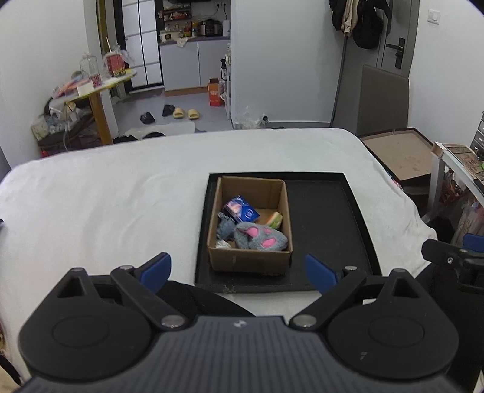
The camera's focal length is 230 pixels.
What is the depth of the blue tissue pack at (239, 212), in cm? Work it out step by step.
Physical size ≈ 5.3 cm
Opposite edges: (233, 219), (248, 203)
Size in pixels = sqrt((248 - 233)^2 + (219 - 203)^2) = 22 px
Distance from the camera = focal length * physical size / size in pixels = 230 * 5.3 / 22 = 55.4 cm
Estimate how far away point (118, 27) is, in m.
2.153
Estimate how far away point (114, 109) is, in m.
2.516
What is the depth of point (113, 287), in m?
0.081
